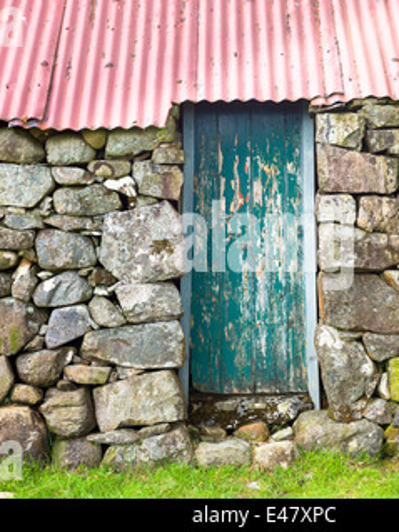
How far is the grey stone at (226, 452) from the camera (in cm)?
388.5
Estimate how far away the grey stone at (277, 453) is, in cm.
386.9
